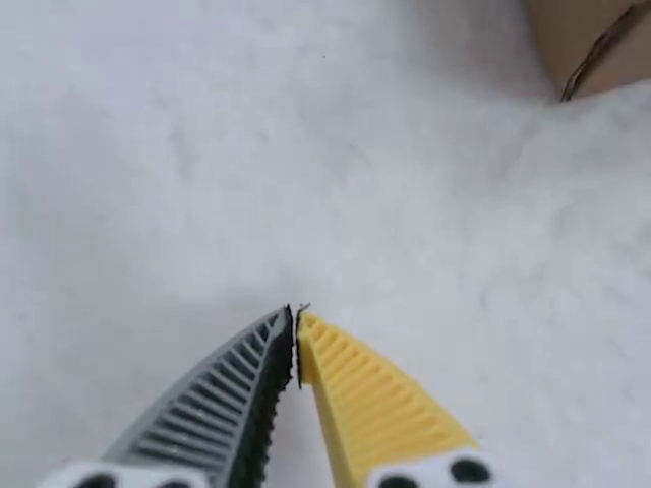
Which sits further from the lens, the surface at (34,16) or the surface at (440,194)?
[a] the surface at (440,194)
[b] the surface at (34,16)
[b] the surface at (34,16)
Between the surface at (382,226) and the surface at (34,16), what's the distance?
[a] 3.1 inches
[b] 6.7 inches
[b] 6.7 inches
Compute the depth of the surface at (382,226) in camera coordinates.
[a] 4.3 inches
[b] 9.3 inches
[c] 6.3 inches
[c] 6.3 inches
Can you tell if the surface at (233,407) is closer to the camera than the surface at (26,237)?
[a] No
[b] Yes
[b] Yes
How much distance separates the camera from the surface at (56,215)?
[a] 7.1 inches
[b] 20.3 inches
[c] 14.3 inches
[d] 10.1 inches
[a] 7.1 inches
Find the distance between the surface at (73,214) and the camera.
[a] 12.2 inches
[b] 4.0 inches
[c] 7.0 inches
[d] 21.3 inches
[c] 7.0 inches
